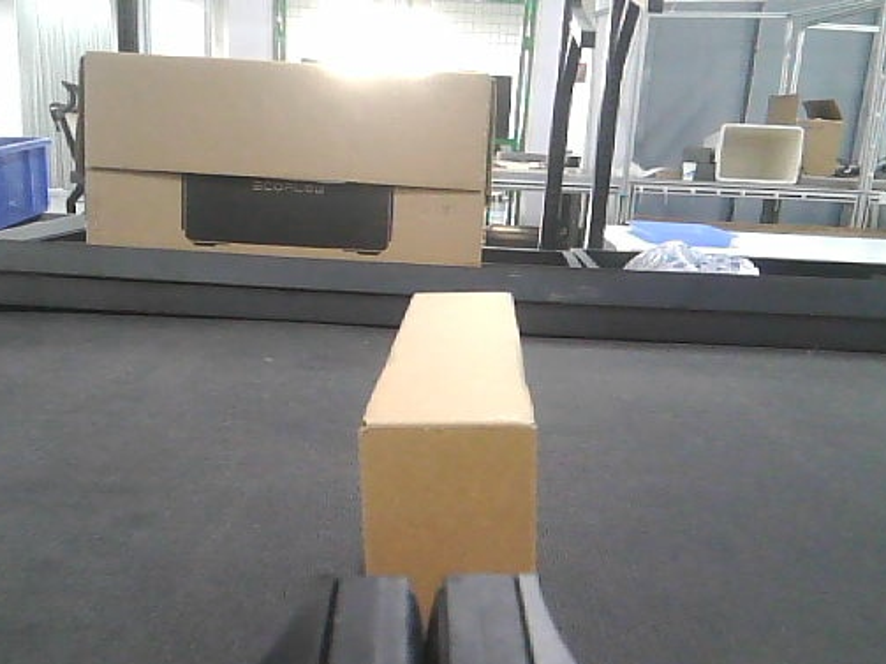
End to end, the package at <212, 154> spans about 47.0 cm.
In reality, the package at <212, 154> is 21.5 cm wide.
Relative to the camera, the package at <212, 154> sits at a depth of 100.7 cm.
